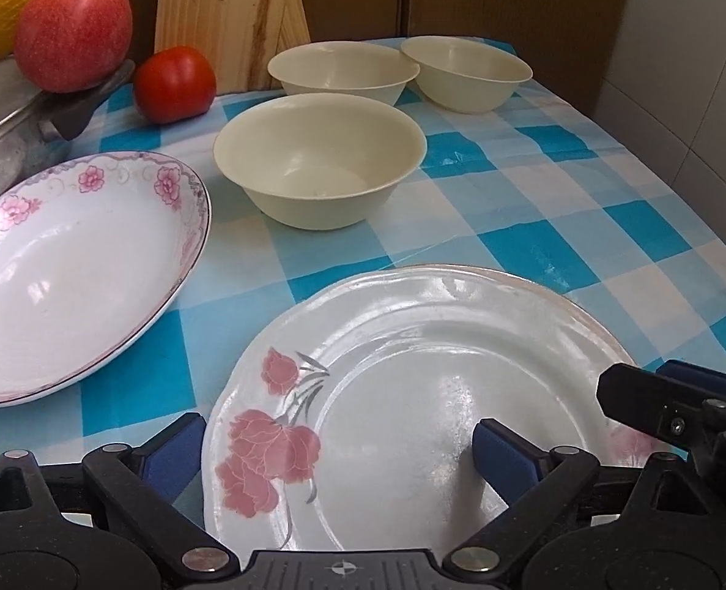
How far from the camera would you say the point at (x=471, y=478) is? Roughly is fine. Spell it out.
One hundred forty-six millimetres

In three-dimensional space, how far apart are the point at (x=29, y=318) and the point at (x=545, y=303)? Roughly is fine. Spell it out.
Two hundred sixty-five millimetres

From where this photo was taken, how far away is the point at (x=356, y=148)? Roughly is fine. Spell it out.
Two hundred eighty-five millimetres

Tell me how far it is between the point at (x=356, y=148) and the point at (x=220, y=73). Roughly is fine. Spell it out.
One hundred eighty-nine millimetres

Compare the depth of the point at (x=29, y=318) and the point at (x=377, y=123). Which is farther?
The point at (x=377, y=123)

